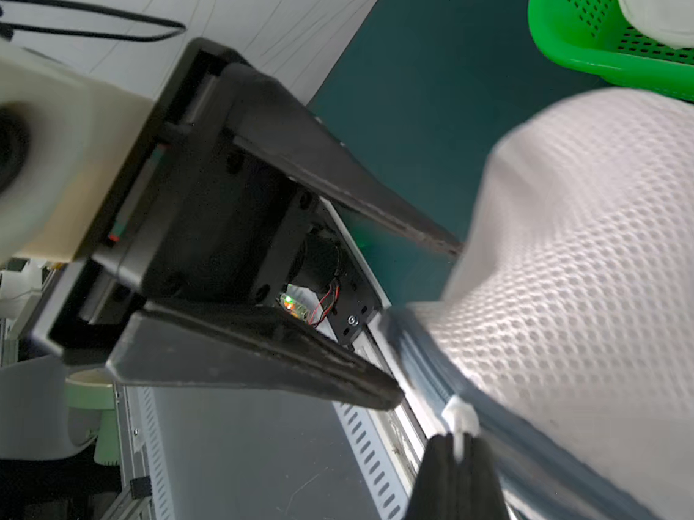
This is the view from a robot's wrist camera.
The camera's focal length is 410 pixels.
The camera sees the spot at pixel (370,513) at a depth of 0.448 m.
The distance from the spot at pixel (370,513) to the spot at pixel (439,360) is 0.406 m.
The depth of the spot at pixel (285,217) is 0.168 m.
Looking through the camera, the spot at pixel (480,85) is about 0.454 m away.
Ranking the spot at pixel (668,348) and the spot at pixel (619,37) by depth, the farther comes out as the spot at pixel (619,37).
